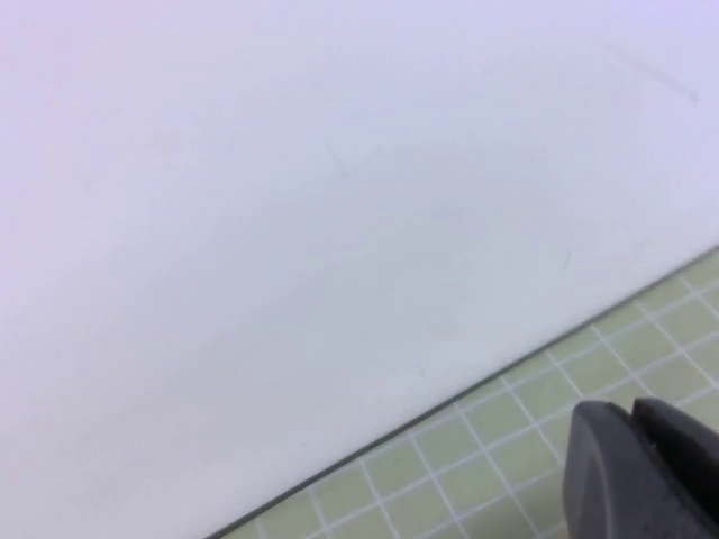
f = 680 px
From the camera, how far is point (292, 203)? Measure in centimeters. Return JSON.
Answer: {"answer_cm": 37.5}
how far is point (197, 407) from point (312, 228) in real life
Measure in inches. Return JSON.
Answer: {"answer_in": 6.2}
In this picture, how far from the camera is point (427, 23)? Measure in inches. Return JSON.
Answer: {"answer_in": 13.2}
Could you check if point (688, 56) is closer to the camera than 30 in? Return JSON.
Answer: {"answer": true}
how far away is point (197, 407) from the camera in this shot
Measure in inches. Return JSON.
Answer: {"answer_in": 18.2}
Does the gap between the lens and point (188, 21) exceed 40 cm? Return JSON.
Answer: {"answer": false}
